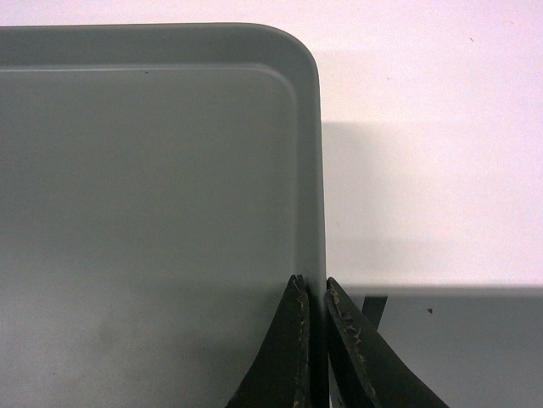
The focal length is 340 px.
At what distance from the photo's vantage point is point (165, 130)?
14.3 cm

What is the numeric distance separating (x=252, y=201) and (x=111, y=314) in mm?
60

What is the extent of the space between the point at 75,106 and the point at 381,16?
0.841 ft

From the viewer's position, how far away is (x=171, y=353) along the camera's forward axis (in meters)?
0.101

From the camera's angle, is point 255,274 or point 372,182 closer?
point 255,274

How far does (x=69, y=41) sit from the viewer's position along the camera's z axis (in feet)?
0.509

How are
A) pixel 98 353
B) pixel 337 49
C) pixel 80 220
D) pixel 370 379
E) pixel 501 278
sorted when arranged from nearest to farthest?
pixel 370 379, pixel 98 353, pixel 80 220, pixel 501 278, pixel 337 49

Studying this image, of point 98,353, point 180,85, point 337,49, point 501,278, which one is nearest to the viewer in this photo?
point 98,353

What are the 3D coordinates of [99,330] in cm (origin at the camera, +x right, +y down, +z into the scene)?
(-5.5, 3.7, 10.3)

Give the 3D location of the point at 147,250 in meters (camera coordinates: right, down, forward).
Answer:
(-0.045, 0.014, 0.116)

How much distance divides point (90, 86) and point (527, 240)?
0.799ft

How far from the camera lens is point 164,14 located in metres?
0.297

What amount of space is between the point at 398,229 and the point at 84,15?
0.328 metres

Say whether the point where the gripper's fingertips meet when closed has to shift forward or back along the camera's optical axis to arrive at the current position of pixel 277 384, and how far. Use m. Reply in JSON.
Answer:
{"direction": "back", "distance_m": 0.039}

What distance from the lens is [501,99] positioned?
24.2 cm

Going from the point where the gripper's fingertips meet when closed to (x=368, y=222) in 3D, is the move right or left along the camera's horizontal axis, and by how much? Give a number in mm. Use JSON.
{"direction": "right", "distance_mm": 43}

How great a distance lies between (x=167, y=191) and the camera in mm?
128

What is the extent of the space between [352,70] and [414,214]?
0.417 feet

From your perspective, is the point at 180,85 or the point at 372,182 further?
the point at 372,182

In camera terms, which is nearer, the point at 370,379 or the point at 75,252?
the point at 370,379

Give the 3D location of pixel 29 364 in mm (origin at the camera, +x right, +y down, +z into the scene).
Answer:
(-73, 45, 99)

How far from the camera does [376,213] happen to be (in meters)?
0.199

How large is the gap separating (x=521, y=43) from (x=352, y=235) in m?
0.226

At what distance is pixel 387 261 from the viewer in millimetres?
186

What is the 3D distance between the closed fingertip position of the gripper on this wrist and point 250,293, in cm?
2.0

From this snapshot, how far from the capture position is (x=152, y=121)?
0.146 meters

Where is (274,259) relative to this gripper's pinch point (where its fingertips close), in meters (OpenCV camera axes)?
(-0.010, -0.006, 0.014)
